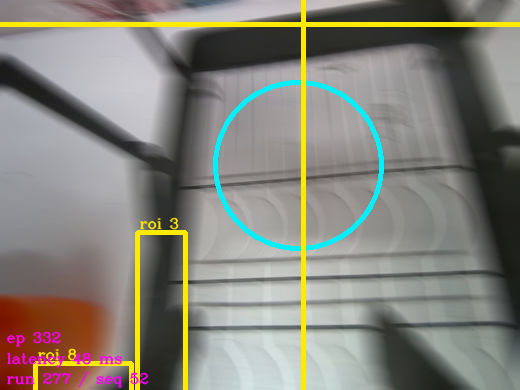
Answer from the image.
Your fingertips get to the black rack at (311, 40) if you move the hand 1.3 in right, 4.7 in up and 9.2 in forward.
